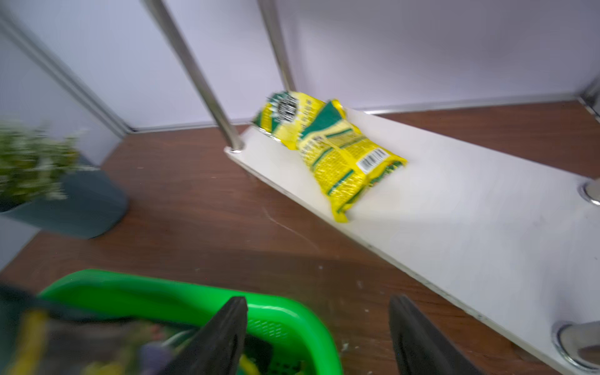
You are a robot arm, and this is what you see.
[INFO] estimated depth of the surface at (x=397, y=302): 8.0 cm
[INFO] the surface at (x=461, y=282) depth value: 20.8 cm
[INFO] more distant of the surface at (x=481, y=338) / the surface at (x=543, y=59): the surface at (x=543, y=59)
[INFO] which nearer the surface at (x=380, y=207) or the surface at (x=284, y=70): the surface at (x=380, y=207)
[INFO] the surface at (x=498, y=52) observed depth: 35.0 cm
[INFO] direct distance the surface at (x=461, y=282)–the surface at (x=498, y=52): 37.1 cm
[INFO] point-to-point distance the surface at (x=284, y=70)–the surface at (x=380, y=207): 30.8 cm
[INFO] distance between the surface at (x=397, y=302) and the surface at (x=481, y=338): 23.5 cm
